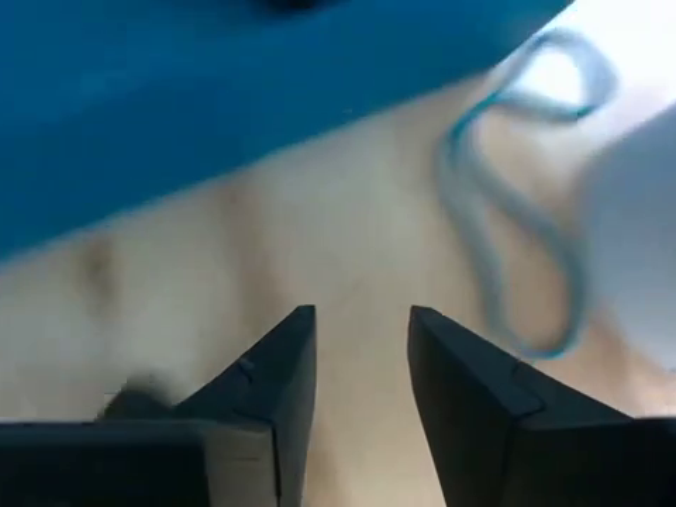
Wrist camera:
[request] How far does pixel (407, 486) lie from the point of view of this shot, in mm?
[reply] 130 mm
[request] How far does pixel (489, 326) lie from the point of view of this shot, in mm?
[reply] 147 mm
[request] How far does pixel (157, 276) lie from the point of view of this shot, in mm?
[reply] 131 mm
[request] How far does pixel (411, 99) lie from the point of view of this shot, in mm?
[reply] 162 mm
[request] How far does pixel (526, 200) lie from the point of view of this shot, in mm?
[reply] 161 mm
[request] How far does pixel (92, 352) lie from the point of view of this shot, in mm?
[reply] 123 mm
